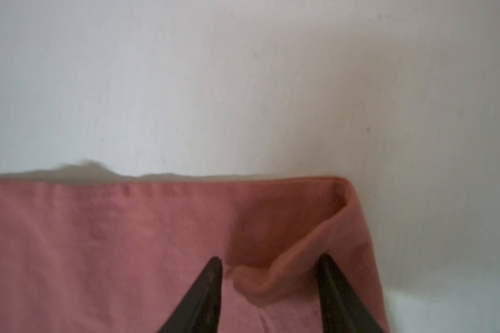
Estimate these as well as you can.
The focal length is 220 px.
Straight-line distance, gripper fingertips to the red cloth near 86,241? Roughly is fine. Around 9 cm, I'd say.
